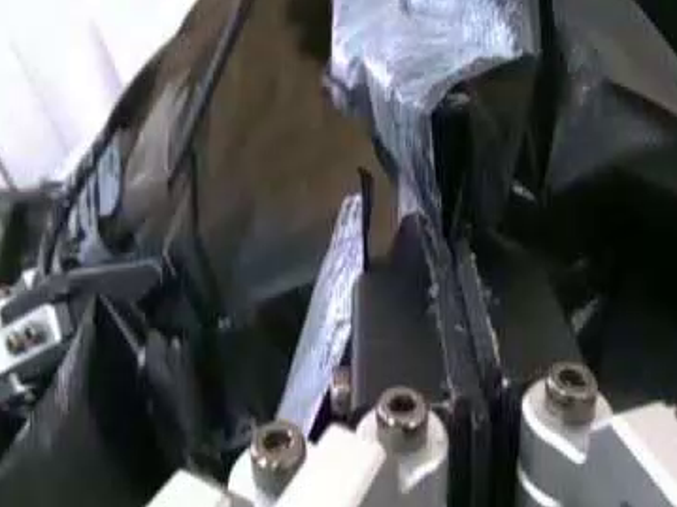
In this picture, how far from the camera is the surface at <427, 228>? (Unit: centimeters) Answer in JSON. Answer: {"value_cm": 12.6}
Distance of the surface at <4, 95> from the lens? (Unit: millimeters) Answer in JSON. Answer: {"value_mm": 1142}
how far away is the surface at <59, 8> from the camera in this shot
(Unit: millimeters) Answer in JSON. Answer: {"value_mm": 1186}
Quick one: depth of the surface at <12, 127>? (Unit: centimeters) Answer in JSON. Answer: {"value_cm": 115.8}
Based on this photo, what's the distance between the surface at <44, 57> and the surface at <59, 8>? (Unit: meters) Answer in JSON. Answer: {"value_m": 0.077}
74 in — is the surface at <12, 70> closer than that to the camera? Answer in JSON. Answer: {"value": true}
